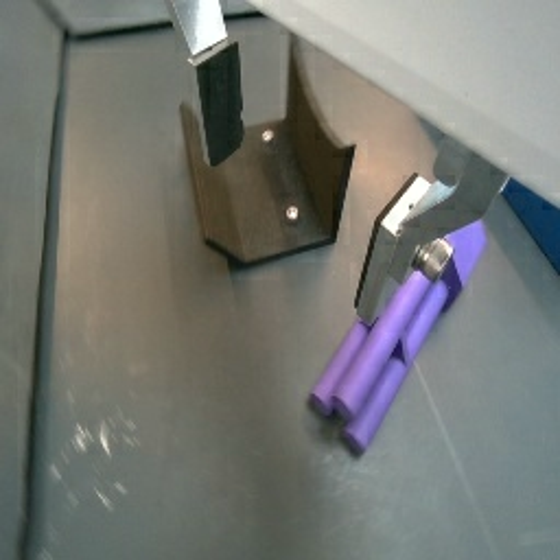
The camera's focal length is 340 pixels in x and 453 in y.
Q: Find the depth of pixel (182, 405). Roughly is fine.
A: about 22 centimeters
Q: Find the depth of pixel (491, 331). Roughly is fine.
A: about 25 centimeters
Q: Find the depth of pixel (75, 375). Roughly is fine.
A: about 23 centimeters
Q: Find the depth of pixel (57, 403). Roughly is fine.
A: about 22 centimeters
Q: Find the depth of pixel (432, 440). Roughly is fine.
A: about 22 centimeters
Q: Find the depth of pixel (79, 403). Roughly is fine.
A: about 22 centimeters
